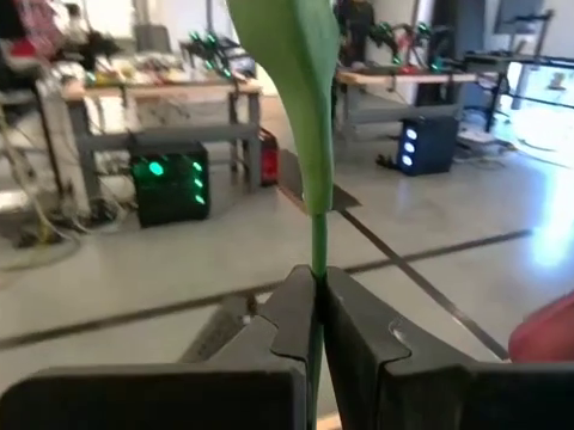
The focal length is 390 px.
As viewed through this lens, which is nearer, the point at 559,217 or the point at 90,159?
the point at 90,159

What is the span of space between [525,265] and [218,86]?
2.162 m

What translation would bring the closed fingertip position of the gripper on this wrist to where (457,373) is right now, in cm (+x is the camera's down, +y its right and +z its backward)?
(-0.5, 0.7, 7.2)

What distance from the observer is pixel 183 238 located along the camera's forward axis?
7.872 feet

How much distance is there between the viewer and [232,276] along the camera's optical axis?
80.71 inches

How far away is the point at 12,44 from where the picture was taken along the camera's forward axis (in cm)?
207.8

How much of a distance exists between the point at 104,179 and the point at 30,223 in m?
0.532

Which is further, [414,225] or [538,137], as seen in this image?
[538,137]

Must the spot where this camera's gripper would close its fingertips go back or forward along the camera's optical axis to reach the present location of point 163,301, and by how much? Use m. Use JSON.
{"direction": "forward", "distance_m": 1.742}

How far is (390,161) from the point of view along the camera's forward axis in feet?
11.845

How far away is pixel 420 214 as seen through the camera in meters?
2.792

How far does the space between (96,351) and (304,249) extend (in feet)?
4.008

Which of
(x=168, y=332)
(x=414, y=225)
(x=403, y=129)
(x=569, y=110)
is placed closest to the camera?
(x=168, y=332)

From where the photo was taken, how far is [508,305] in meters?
1.920

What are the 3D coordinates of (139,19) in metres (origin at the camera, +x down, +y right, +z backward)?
(-1.791, -1.353, -3.526)

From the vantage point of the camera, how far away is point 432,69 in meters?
3.426

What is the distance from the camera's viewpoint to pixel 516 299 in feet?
6.438

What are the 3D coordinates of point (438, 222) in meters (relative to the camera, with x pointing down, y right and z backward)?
(0.054, 1.046, -2.684)

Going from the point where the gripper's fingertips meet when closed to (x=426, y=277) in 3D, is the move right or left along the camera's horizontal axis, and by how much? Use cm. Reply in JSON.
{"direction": "right", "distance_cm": 74.7}

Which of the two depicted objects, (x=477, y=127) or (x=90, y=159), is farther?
(x=477, y=127)

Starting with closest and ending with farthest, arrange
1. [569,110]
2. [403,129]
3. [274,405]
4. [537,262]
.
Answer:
1. [274,405]
2. [537,262]
3. [403,129]
4. [569,110]

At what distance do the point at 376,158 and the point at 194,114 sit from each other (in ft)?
5.929

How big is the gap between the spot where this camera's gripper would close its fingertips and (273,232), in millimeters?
2387

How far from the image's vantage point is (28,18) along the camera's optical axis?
2.142m

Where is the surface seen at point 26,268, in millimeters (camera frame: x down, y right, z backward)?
(289, -1412, -2068)

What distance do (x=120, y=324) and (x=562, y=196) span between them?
3.353m
